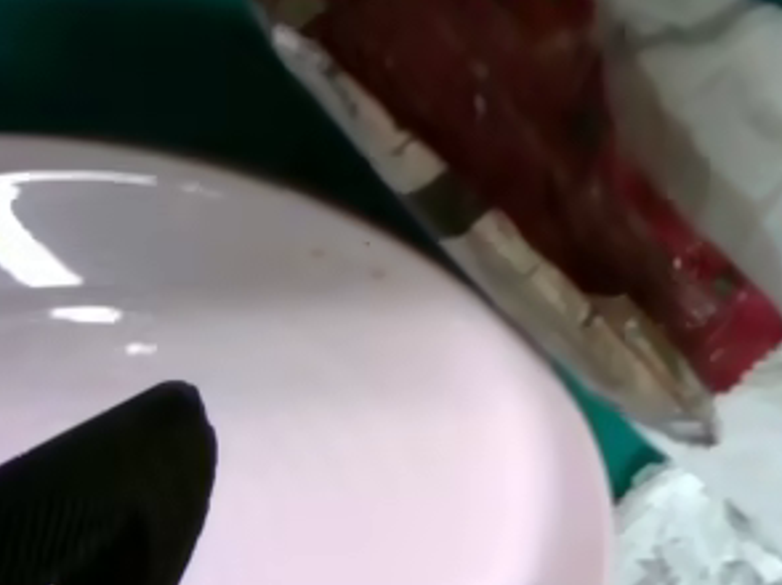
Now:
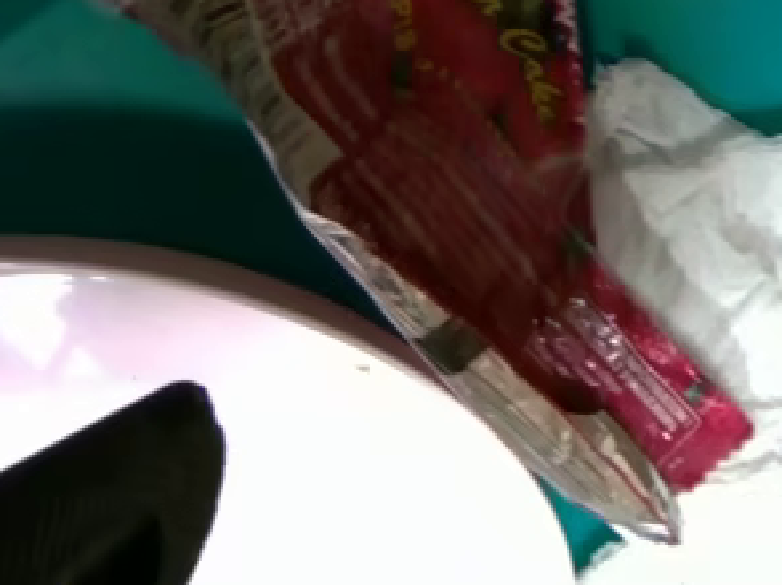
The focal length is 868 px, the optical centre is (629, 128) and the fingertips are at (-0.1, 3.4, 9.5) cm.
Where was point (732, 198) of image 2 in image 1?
[756, 80]
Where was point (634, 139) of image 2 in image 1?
[648, 19]
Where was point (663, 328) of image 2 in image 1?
[689, 219]
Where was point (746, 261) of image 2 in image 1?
[774, 150]
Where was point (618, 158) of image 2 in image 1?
[632, 40]
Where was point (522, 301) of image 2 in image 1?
[534, 178]
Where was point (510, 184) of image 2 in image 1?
[516, 56]
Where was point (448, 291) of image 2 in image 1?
[447, 150]
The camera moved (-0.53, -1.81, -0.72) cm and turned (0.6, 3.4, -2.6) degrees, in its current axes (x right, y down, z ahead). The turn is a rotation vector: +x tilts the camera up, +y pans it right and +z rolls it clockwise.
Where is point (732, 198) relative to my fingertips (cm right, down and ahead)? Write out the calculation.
In image 1: (756, 80)
Lens distortion: small
Corrected for the turn = (756, 80) rotated by (-0.6, -3.4, 2.6) degrees = (706, 94)
Shift in y = 94 - 198 = -104 px
Pixels from centre = 94 - 128 = -34 px
Depth = (focal length * move down - pixels from centre * move ahead) / shift = (868 * (-1.81) - (-34) * (-0.72)) / (-104) = (-1571.08 - 24.48) / (-104) = -1595.56 / (-104) = 15.3 cm
Right of the camera = (x - centre x) * depth / focal length = (732 - 629) * 15.3 / 868 = 1.8 cm
Down from the camera = (y - centre y) * depth / focal length = (198 - 128) * 15.3 / 868 = 1.2 cm
Offset = (right, down, depth) - fingertips = (1.8, 1.2, 15.3) - (-0.1, 3.4, 9.5) = (1.9, -2.2, 5.8) cm
Between the fingers? no
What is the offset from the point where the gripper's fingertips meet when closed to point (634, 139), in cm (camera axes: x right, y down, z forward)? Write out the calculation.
In image 1: (648, 19)
Lens distortion: small
Corrected for the turn = (648, 19) rotated by (-0.6, -3.4, 2.6) degrees = (601, 28)
Shift in y = 28 - 139 = -111 px
Pixels from centre = 28 - 128 = -100 px
Depth = (focal length * move down - pixels from centre * move ahead) / shift = (868 * (-1.81) - (-100) * (-0.72)) / (-111) = (-1571.08 - 72) / (-111) = -1643.08 / (-111) = 14.8 cm
Right of the camera = (x - centre x) * depth / focal length = (634 - 629) * 14.8 / 868 = 0.1 cm
Down from the camera = (y - centre y) * depth / focal length = (139 - 128) * 14.8 / 868 = 0.2 cm
Offset = (right, down, depth) - fingertips = (0.1, 0.2, 14.8) - (-0.1, 3.4, 9.5) = (0.2, -3.2, 5.3) cm
Between the fingers? no
